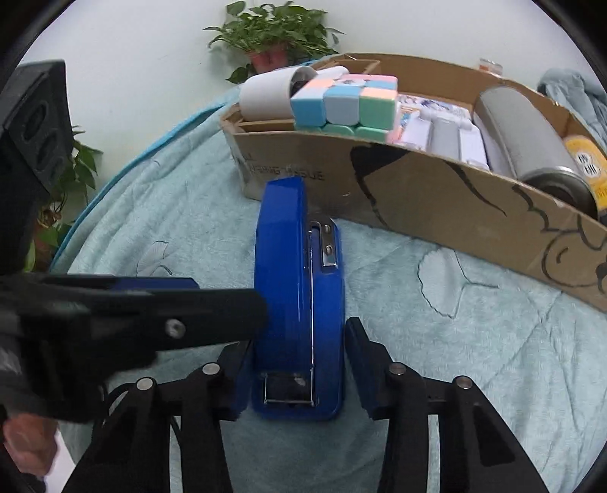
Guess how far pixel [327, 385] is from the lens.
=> 0.095 m
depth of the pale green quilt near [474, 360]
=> 0.079 m
